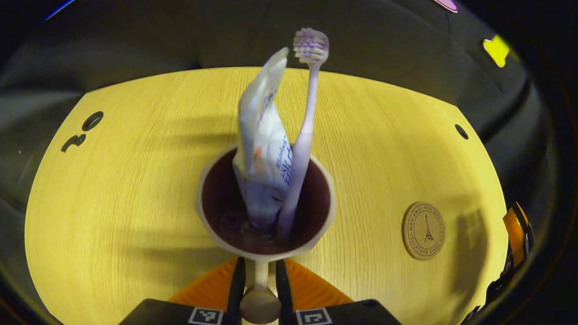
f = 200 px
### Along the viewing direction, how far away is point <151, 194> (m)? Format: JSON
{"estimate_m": 0.175}

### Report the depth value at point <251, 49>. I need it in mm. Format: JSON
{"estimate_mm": 269}

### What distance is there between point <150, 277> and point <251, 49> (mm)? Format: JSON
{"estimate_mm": 386}

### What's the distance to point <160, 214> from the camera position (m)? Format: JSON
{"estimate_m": 0.166}

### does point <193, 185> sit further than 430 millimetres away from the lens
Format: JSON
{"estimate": false}

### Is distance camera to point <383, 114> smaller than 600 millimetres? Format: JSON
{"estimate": true}

